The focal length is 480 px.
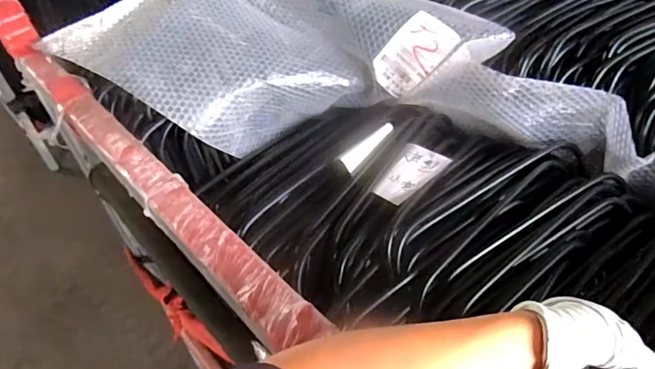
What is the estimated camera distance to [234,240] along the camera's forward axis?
1.440ft

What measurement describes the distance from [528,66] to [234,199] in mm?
468

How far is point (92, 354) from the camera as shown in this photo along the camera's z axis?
1666 mm

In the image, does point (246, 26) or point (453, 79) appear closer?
point (453, 79)

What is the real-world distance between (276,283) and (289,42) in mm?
438

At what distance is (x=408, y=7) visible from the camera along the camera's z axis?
713 mm

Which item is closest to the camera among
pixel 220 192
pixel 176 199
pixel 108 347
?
pixel 176 199

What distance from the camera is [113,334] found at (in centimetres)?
169.6

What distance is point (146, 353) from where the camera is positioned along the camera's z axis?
1680mm

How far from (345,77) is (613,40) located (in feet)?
1.303

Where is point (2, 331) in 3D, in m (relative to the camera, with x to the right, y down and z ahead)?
(-1.152, 0.524, 1.769)

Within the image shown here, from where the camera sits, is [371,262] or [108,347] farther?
[108,347]

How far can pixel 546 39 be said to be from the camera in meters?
0.726

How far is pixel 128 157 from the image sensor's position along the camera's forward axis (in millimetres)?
560

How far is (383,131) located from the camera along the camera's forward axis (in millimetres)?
675

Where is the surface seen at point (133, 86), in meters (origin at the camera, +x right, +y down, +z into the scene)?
(-0.258, -0.130, 0.657)

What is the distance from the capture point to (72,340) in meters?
1.688

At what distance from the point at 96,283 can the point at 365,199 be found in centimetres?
186.5

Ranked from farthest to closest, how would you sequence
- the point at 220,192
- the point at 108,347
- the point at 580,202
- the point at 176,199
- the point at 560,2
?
the point at 108,347 > the point at 560,2 > the point at 220,192 > the point at 580,202 > the point at 176,199

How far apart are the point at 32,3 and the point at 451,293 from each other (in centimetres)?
231.6

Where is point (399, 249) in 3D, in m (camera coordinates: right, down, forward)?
(0.082, 0.074, 0.544)

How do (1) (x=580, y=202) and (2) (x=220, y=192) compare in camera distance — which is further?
(2) (x=220, y=192)

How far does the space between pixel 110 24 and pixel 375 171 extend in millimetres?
457
